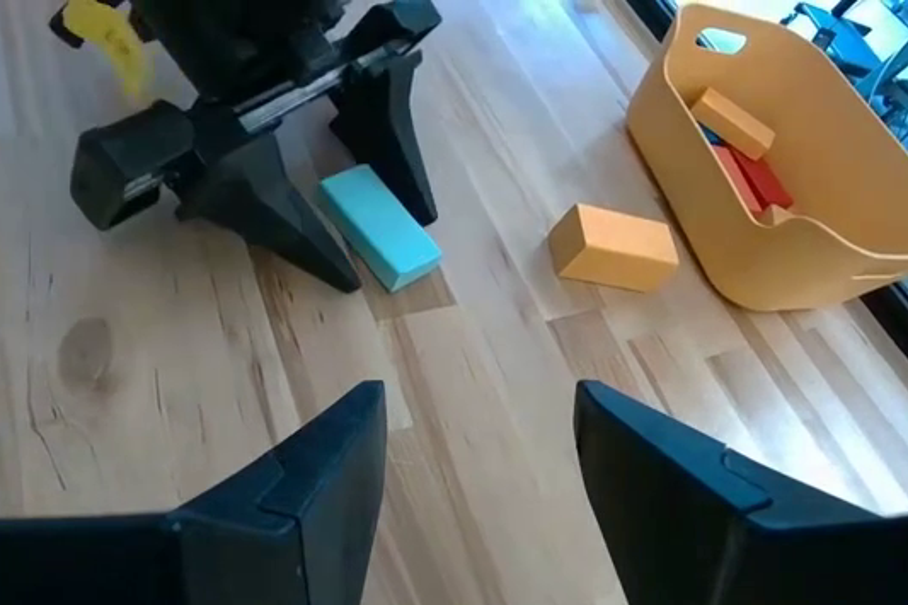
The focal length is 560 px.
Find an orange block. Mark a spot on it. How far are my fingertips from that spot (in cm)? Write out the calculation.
Where the fingertips would meet: at (488, 403), depth ≈ 10.9 cm
Orange block: at (612, 247), depth ≈ 28.4 cm
Ahead = object depth - fingertip depth = 28.4 - 10.9 = 17.5 cm
Right of the fingertips ≈ 8.0 cm
Down from the fingertips ≈ -5.0 cm
Straight-line distance = √(ahead² + right² + down²) = √(17.5² + 8.0² + (-5.0)²) = 19.9 cm
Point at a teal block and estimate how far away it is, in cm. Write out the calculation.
Location: (399, 253)
Edge pixels: (337, 175), (420, 277)
Size in the image = √((420 - 337)² + (277 - 175)²) = 132 px
Actual size ≈ 6.3 cm
Distance from the camera = focal length × actual size / size in the image = 560 × 6.3 / 132 = 26.7 cm
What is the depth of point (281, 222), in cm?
21.8
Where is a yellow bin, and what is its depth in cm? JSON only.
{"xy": [873, 229], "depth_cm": 36.0}
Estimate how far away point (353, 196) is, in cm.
26.1
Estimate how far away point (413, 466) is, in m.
0.22
